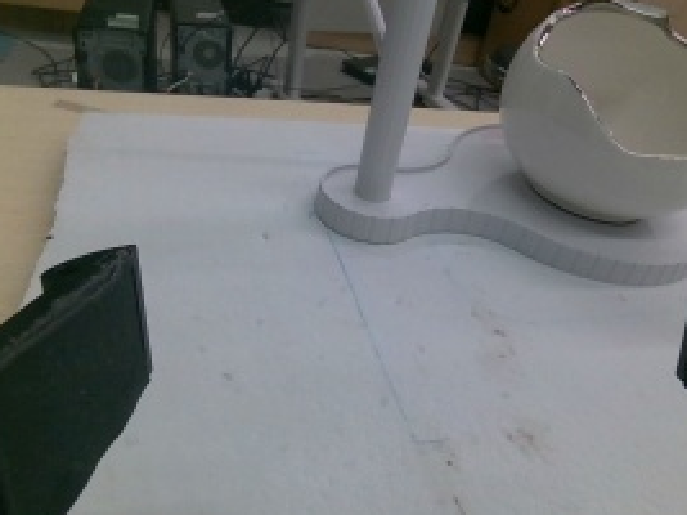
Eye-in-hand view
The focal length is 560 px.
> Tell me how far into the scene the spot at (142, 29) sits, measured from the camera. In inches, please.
The depth is 52.7 inches.
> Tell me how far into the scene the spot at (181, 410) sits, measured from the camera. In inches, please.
The depth is 7.8 inches.
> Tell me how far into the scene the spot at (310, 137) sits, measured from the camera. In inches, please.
The depth is 14.8 inches.
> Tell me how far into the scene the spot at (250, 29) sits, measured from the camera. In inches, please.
The depth is 100.7 inches.
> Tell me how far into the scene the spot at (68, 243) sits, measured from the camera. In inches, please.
The depth is 10.1 inches.
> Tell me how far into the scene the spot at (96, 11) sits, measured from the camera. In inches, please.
The depth is 54.8 inches.
